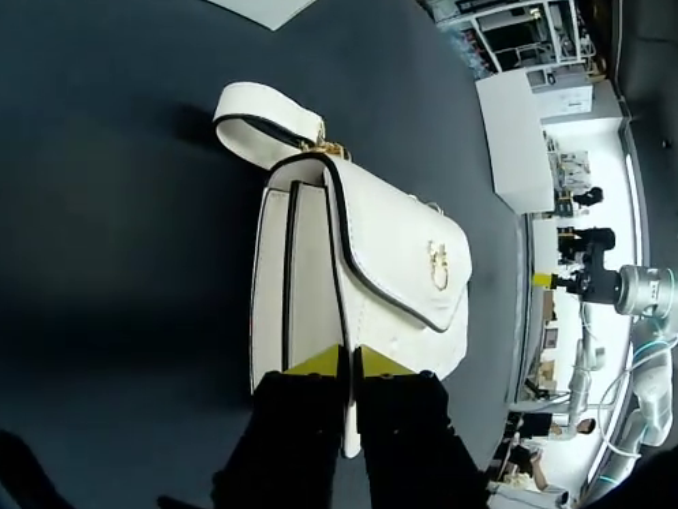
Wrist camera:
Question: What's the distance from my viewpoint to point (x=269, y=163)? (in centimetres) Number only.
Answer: 16.1

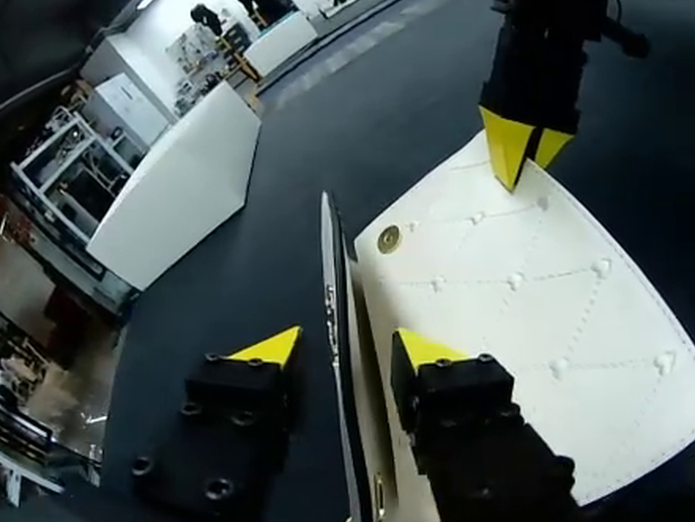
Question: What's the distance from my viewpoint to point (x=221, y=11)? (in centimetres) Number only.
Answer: 403.5

